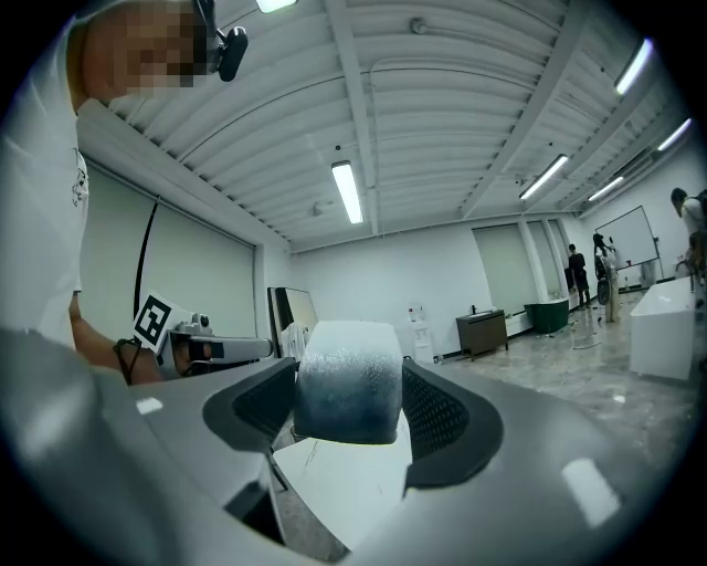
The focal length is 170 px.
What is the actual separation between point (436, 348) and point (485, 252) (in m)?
2.451

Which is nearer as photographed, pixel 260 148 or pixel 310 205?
pixel 260 148

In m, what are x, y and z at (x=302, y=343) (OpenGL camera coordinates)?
(-0.694, -0.896, -2.226)

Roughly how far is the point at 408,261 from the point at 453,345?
199.3 cm

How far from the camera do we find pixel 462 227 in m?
3.346

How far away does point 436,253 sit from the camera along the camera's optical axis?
334.2 cm

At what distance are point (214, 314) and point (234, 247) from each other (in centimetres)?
115.5

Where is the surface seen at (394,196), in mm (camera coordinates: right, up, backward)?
(734, 1409, -2590)

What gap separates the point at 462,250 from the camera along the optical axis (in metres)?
3.257

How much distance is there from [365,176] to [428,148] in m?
0.883

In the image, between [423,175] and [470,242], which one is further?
[470,242]

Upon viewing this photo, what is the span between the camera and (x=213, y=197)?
1.694m

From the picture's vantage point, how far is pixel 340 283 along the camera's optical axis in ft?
11.857

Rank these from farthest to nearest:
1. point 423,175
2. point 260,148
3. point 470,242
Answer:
point 470,242 > point 423,175 > point 260,148

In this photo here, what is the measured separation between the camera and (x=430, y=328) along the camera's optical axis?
3.114 metres

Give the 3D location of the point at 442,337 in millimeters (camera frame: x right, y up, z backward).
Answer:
(1846, -1171, -3038)

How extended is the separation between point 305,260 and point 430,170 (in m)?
3.099

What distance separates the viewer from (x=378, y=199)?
103.87 inches

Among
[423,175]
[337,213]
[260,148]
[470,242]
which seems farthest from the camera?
[470,242]

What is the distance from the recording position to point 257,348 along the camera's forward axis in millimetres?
191

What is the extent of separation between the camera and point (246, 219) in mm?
2357

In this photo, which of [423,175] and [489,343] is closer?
[423,175]

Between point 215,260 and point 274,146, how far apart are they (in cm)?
176.0
